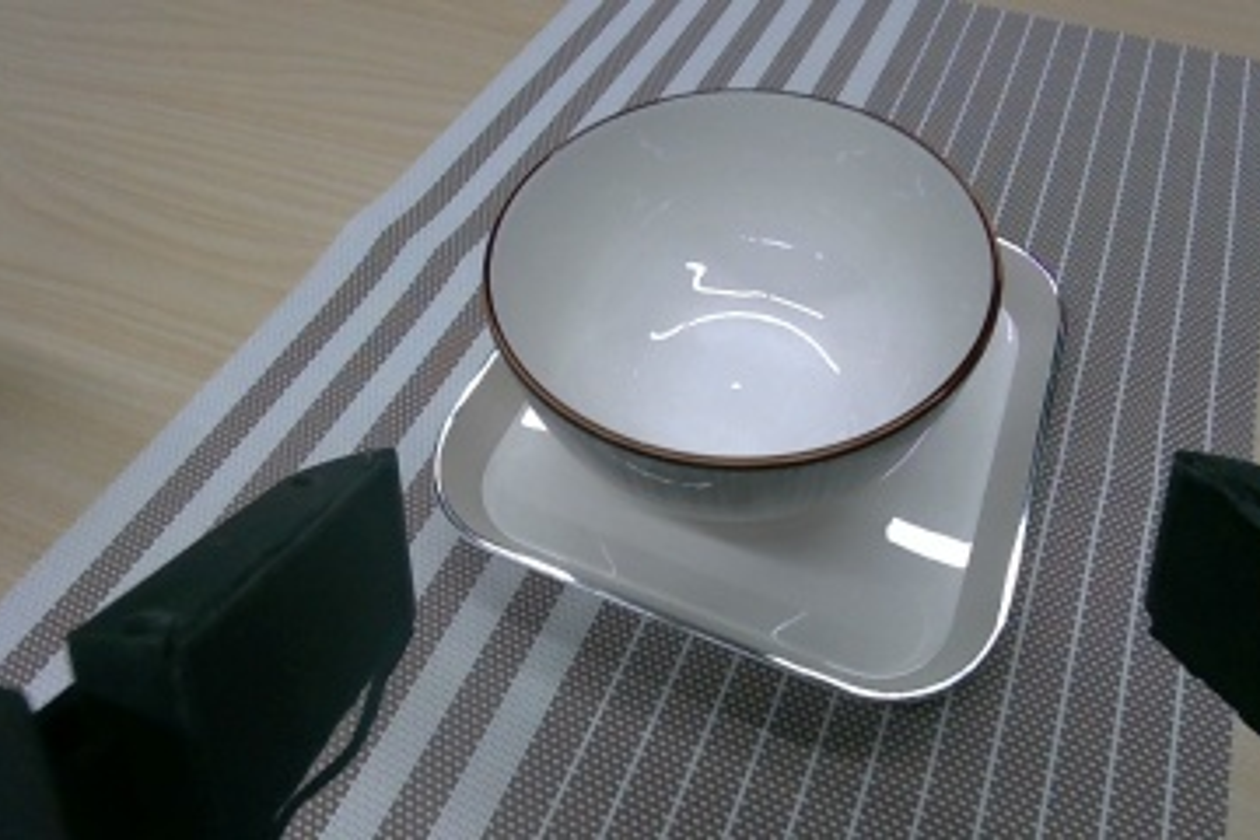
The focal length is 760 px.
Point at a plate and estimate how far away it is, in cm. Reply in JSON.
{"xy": [855, 589], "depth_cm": 19.7}
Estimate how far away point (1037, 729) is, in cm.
18.0
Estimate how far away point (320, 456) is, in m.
0.225
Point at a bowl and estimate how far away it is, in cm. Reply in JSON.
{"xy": [687, 369], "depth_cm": 23.1}
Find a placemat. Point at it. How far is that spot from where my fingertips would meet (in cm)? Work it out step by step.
Where the fingertips would meet: at (769, 463), depth: about 11.2 cm
Placemat: at (572, 726), depth: about 18.3 cm
Forward = object depth - fingertip depth = 18.3 - 11.2 = 7.1 cm
Right of the fingertips: about -4.2 cm
Down from the fingertips: about 6.8 cm
Distance = sqrt(forward^2 + right^2 + down^2) = sqrt(7.1^2 + (-4.2)^2 + 6.8^2) = 10.7 cm
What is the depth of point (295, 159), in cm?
29.9
